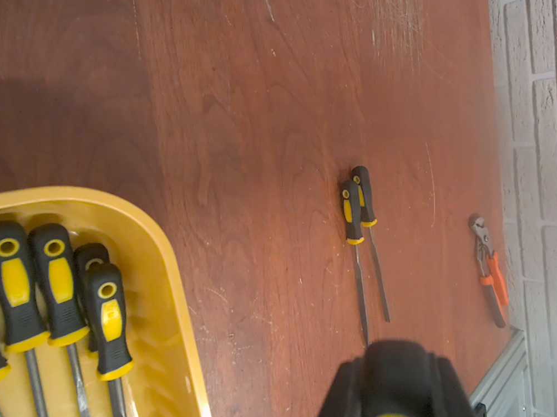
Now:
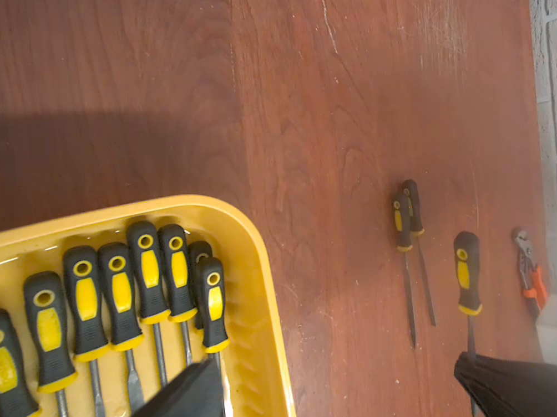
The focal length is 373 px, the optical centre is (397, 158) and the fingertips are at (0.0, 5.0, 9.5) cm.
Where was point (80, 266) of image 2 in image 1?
out of view
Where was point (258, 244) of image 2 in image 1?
[163, 249]
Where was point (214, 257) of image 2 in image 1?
[110, 263]
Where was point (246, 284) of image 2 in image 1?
[152, 295]
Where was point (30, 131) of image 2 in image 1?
out of view
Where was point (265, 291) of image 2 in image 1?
[174, 304]
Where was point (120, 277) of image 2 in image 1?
out of view
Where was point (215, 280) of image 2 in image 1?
[110, 292]
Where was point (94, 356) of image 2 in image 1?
out of view
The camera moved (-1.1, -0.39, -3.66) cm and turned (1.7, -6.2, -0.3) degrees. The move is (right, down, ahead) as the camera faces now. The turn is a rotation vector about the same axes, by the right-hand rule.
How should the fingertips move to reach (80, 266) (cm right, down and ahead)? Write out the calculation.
Match in image 1: out of view, so can't triangulate
Depth by eye ≈ 21.9 cm
Right of the camera ≈ -18.7 cm
Down from the camera ≈ 5.9 cm
From the fingertips = (right, down, depth) - fingertips = (-18.7, 5.9, 21.9) - (0.0, 5.0, 9.5) = (-18.7, 0.9, 12.4) cm
Would closing now pinch that exact spot? no
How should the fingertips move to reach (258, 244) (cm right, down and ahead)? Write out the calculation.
Match in image 1: (163, 249)
Lens distortion: small
Corrected for the turn = (163, 249) rotated by (-1.7, 6.2, 0.3) degrees = (214, 254)
Parallax in x = 214 - 258 = -44 px
Pixels from centre = 214 - 397 = -183 px
Depth = (focal length · move right - pixels from centre · move ahead) / parallax = (373 · (-1.1) - (-183) · (-3.66)) / (-44) = (-410.3 - 669.78) / (-44) = -1080.08 / (-44) = 24.5 cm
Right of the camera ≈ -9.1 cm
Down from the camera ≈ 5.3 cm
From the fingertips = (right, down, depth) - fingertips = (-9.1, 5.3, 24.5) - (0.0, 5.0, 9.5) = (-9.1, 0.3, 15.0) cm
Would closing now pinch that exact spot? no
